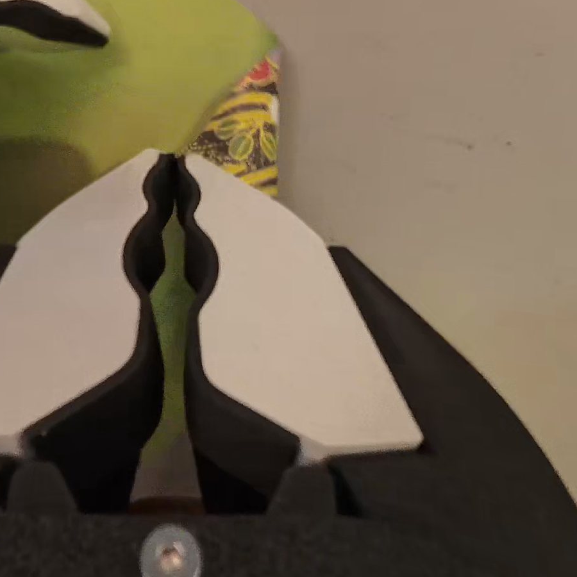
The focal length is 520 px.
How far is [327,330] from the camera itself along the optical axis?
3.28 inches

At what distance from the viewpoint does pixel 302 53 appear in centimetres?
15.9

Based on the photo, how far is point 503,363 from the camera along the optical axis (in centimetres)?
16.8

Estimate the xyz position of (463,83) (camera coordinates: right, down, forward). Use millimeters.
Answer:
(52, -65, 166)

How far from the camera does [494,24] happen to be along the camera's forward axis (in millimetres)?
167

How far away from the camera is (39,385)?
6.7 centimetres

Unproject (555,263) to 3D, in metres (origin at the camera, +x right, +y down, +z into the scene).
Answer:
(0.073, -0.010, 0.170)

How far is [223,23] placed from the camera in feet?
0.511

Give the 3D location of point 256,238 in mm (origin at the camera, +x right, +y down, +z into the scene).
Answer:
(-7, -10, 97)

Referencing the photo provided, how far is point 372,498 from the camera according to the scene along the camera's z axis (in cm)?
6.6

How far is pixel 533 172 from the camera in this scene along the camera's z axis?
169mm

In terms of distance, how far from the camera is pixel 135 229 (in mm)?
93
